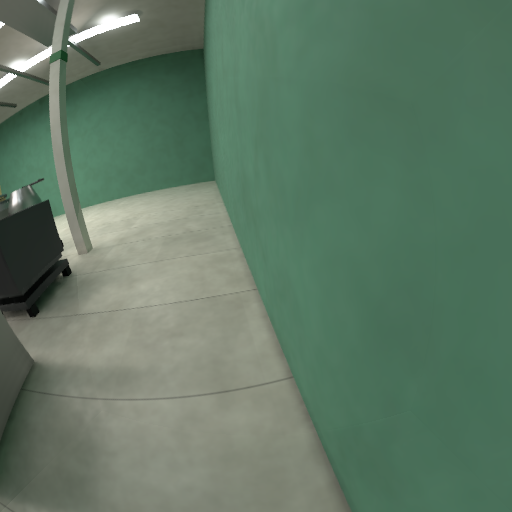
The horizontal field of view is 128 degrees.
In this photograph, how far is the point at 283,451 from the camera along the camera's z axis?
0.485 meters

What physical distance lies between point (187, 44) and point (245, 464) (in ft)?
24.076

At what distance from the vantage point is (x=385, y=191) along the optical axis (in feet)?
0.685

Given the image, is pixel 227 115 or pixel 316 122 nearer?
pixel 316 122

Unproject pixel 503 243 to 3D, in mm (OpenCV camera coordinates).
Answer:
(166, -8, 88)

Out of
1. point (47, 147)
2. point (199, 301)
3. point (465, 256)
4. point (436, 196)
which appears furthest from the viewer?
point (47, 147)

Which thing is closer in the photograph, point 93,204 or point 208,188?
point 208,188

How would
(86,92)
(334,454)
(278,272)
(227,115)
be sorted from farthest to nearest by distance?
1. (86,92)
2. (227,115)
3. (278,272)
4. (334,454)

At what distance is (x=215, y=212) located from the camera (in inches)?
112.92

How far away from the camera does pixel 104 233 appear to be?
2.608 m

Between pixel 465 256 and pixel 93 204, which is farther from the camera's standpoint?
pixel 93 204

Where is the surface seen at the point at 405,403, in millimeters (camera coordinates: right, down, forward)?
(180, 177, 193)

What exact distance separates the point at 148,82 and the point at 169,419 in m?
7.169

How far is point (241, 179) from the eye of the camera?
1.203 m

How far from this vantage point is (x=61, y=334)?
36.13 inches

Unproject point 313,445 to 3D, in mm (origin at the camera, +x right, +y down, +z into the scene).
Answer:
(168, 553, 490)

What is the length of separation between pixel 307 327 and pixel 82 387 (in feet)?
3.077

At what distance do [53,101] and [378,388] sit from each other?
2.965m

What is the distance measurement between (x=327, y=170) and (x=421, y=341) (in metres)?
0.267

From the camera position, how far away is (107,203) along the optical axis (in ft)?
17.442

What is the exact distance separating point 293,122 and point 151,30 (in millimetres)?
5860

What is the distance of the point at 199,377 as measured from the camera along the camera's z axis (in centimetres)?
75.4

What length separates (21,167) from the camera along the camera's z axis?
168.13 inches
